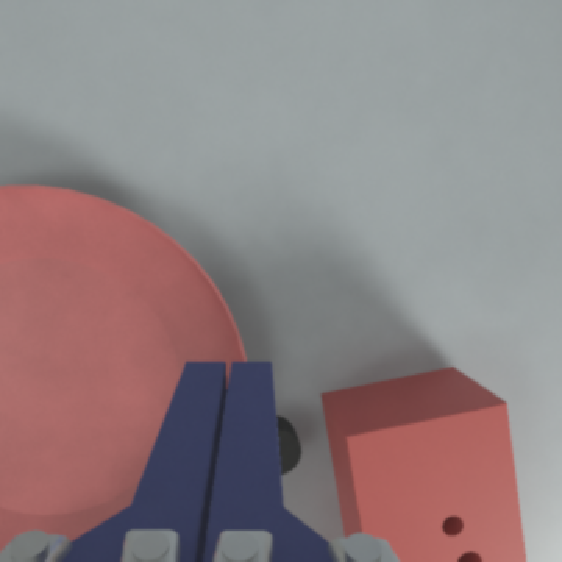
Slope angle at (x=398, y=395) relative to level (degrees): 90°
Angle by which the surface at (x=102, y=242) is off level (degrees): 25°
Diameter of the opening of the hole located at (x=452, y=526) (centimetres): 0.9cm
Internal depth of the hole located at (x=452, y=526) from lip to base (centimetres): 1.1cm
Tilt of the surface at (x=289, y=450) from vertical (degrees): 90°
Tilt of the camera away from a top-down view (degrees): 10°
